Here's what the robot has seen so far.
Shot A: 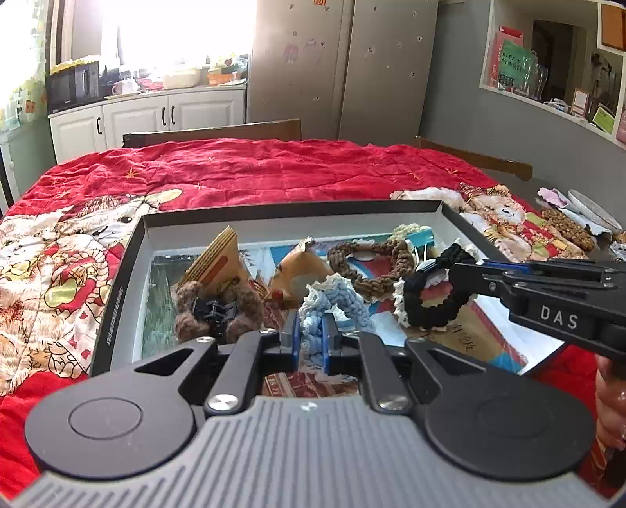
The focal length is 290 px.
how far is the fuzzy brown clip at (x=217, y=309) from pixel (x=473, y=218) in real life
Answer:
A string stretched from pixel (x=473, y=218) to the fuzzy brown clip at (x=217, y=309) would measure 36.6 centimetres.
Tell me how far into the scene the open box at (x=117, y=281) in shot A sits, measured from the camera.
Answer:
Seen from the camera, the open box at (x=117, y=281) in shot A lies at a depth of 16.4 centimetres.
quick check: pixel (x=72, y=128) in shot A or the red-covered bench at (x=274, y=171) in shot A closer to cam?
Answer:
Measured from the camera, the closer of pixel (x=72, y=128) in shot A and the red-covered bench at (x=274, y=171) in shot A is the red-covered bench at (x=274, y=171) in shot A.
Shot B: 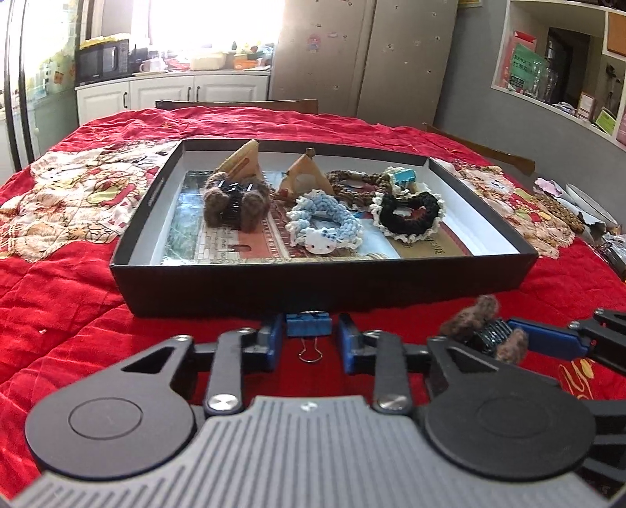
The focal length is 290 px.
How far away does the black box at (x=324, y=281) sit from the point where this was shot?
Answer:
As far as I can tell, the black box at (x=324, y=281) is 15.8 centimetres from the camera.
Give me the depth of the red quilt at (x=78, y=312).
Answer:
The camera sees the red quilt at (x=78, y=312) at a depth of 14.1 centimetres.
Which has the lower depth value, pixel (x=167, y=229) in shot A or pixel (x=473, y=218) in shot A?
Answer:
Of pixel (x=167, y=229) in shot A and pixel (x=473, y=218) in shot A, the one in front from the camera's view is pixel (x=167, y=229) in shot A.
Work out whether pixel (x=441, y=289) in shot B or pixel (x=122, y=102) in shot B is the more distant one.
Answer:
Between pixel (x=122, y=102) in shot B and pixel (x=441, y=289) in shot B, the one that lies farther from the camera is pixel (x=122, y=102) in shot B.
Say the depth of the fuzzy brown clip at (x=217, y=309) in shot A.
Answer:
The distance between the lens and the fuzzy brown clip at (x=217, y=309) in shot A is 16.3 centimetres.
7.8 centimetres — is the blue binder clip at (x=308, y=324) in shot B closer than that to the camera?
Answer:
No
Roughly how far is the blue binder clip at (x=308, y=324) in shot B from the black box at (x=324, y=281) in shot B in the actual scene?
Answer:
distance from the blue binder clip at (x=308, y=324) in shot B to the black box at (x=324, y=281) in shot B is roughly 2.5 centimetres
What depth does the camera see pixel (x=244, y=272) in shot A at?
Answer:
The distance from the camera to pixel (x=244, y=272) in shot A is 19.5 centimetres.
